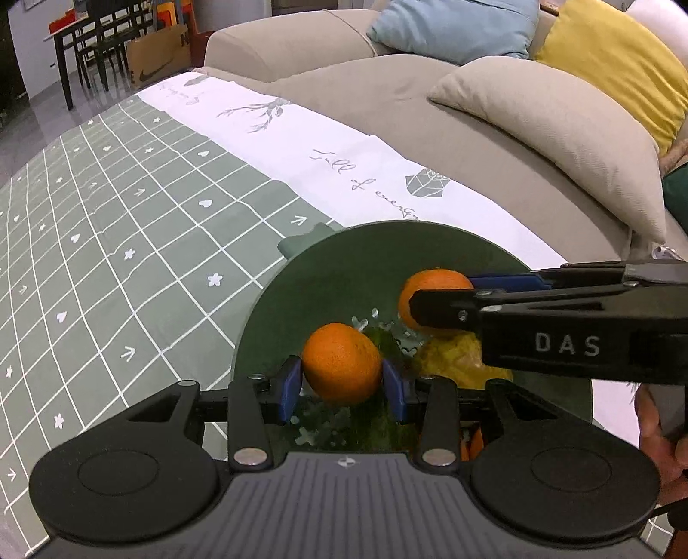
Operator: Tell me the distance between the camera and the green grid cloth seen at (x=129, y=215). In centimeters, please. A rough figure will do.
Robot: Approximately 30 centimeters.
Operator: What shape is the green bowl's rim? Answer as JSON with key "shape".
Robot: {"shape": "round"}
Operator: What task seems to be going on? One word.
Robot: Grasping
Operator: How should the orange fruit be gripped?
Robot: Gently, around its sides
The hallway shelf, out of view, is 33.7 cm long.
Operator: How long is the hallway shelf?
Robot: 33.7 cm
